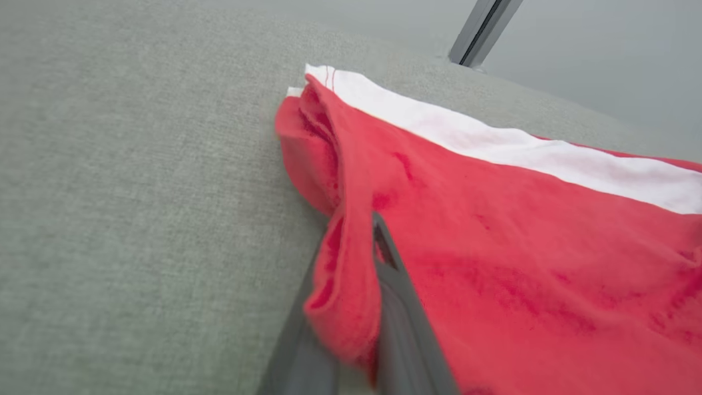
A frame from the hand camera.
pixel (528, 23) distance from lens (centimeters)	53.7
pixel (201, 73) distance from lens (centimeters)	18.7
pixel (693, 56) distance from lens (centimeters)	54.0
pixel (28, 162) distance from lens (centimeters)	12.9
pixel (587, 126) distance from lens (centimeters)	26.5
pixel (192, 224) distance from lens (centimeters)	12.8
